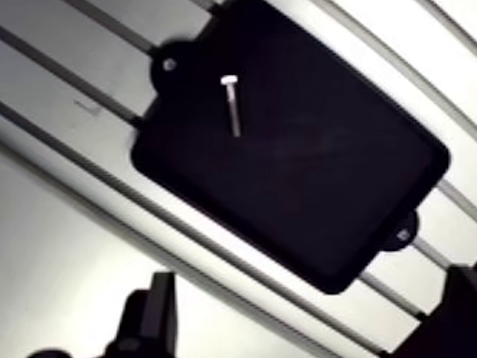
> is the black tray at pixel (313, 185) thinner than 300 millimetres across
yes
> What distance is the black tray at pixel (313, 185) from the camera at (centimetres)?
I'd say 41.1 centimetres.
